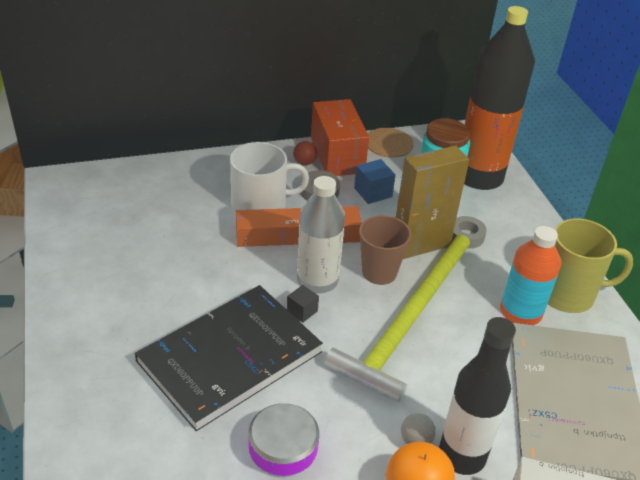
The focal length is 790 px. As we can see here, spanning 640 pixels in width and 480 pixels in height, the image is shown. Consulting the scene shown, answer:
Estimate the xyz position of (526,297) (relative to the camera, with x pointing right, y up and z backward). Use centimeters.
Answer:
(28.8, -8.0, -110.7)

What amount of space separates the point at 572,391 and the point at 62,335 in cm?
68.9

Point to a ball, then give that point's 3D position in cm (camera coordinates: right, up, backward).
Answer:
(418,428), at (11.8, -22.6, -95.4)

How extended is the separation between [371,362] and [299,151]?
0.468m

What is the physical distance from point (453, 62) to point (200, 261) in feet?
2.170

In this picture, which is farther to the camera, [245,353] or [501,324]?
[245,353]

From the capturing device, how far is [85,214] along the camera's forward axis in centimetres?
127.4

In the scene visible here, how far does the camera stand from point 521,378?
3.475 ft

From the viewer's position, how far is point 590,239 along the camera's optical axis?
46.18 inches

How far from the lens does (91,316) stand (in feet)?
3.651

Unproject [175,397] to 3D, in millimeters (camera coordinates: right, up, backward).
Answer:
(-181, -197, -995)

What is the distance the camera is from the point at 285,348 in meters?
1.064

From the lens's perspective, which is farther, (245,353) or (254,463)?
(245,353)

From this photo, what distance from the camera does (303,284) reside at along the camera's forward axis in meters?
1.170

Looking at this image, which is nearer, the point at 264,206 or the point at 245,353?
the point at 245,353

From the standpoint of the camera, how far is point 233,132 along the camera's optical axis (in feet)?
4.932

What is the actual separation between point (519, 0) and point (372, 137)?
9.221 ft

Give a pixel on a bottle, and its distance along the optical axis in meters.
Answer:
(320, 238), 1.098 meters

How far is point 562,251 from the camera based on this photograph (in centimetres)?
111.4
